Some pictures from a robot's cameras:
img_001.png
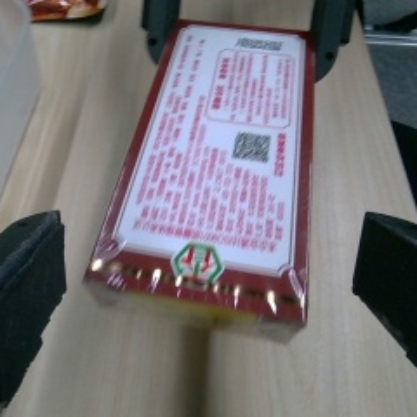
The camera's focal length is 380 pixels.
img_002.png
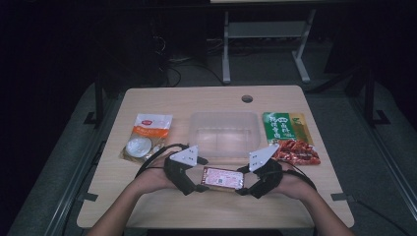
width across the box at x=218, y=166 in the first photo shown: 2.4 in
